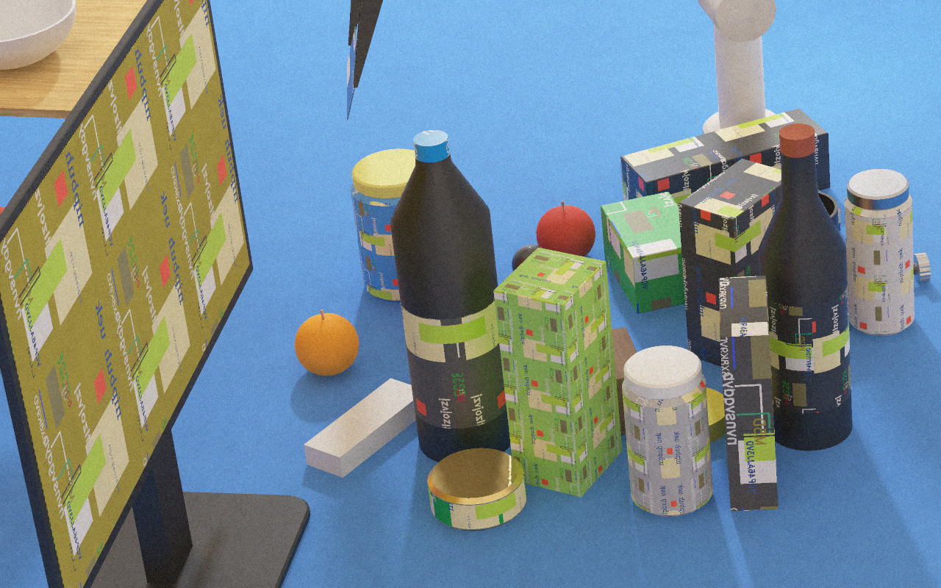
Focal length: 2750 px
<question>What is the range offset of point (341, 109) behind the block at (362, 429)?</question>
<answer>0.62 meters.</answer>
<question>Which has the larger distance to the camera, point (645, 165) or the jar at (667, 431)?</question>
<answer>Point (645, 165).</answer>
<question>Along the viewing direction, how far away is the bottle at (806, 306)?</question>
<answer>2.37 meters.</answer>
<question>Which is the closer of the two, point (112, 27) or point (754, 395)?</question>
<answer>Point (754, 395).</answer>
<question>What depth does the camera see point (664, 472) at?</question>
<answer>2.35 meters.</answer>
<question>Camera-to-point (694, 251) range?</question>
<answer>2.54 meters.</answer>
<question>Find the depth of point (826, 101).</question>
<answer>3.03 meters.</answer>
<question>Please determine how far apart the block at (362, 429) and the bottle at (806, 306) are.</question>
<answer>0.43 meters.</answer>
